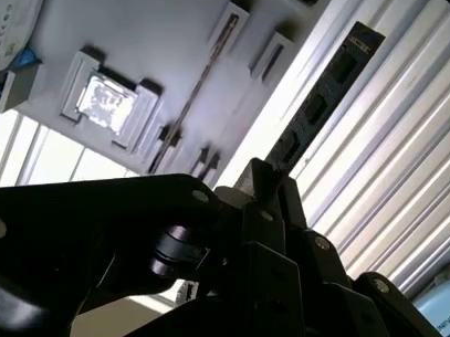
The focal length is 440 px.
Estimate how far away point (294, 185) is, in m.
0.152
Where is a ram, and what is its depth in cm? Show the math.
Location: (325, 95)
Opposite edges: (278, 168), (371, 29)
Size in the image = sqrt((371 - 278)**2 + (168 - 29)**2) = 167 px
Real size ~ 5.3 cm
Depth = focal length * real size / size in the image = 440 * 5.3 / 167 = 14.0 cm
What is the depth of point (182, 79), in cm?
32.7
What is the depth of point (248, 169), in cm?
15.4
